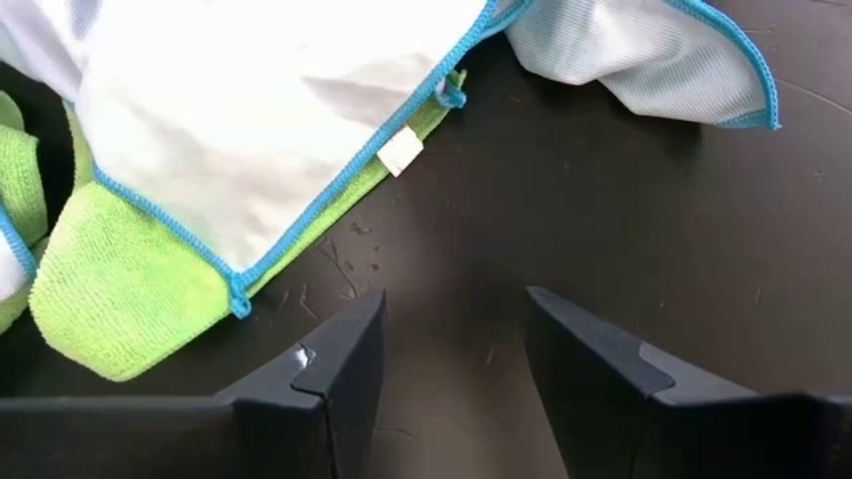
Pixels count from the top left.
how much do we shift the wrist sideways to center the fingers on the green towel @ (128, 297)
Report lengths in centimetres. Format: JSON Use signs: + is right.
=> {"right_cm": -14.3}
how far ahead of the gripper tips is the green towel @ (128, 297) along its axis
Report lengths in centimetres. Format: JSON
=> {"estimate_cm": 7.4}
